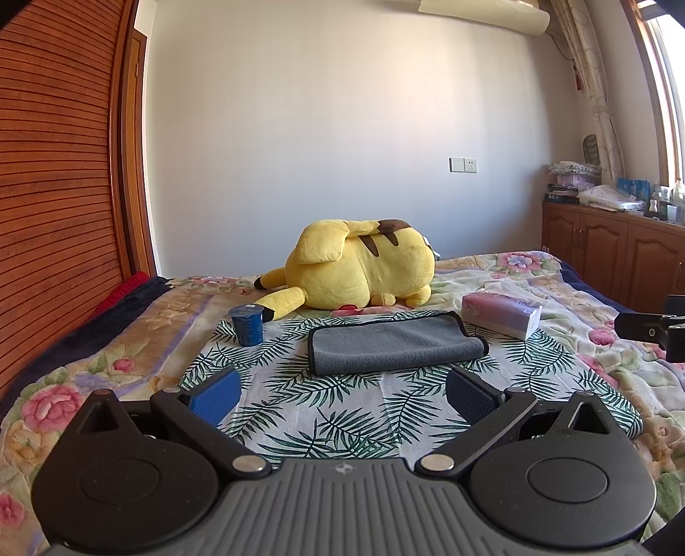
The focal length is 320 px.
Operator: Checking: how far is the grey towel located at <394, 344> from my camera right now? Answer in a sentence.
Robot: The estimated depth of the grey towel located at <394, 344> from the camera is 21.0 inches.
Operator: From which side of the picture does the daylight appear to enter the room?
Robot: The daylight enters from the window on the right side.
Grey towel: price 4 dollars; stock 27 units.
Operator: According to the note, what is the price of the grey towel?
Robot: 4 dollars
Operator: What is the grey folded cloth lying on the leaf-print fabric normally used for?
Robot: Drying or wiping
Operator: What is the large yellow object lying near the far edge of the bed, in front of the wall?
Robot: A Pikachu plush toy
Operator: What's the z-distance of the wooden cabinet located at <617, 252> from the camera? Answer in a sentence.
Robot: The photo places the wooden cabinet located at <617, 252> at a depth of 42.9 inches.
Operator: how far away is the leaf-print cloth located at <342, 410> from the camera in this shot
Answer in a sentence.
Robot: The z-distance from the camera to the leaf-print cloth located at <342, 410> is 15.2 inches.
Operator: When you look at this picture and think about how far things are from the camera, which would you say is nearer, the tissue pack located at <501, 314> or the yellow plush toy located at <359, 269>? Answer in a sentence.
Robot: From the camera's viewpoint, the closer of the tissue pack located at <501, 314> and the yellow plush toy located at <359, 269> is the tissue pack.
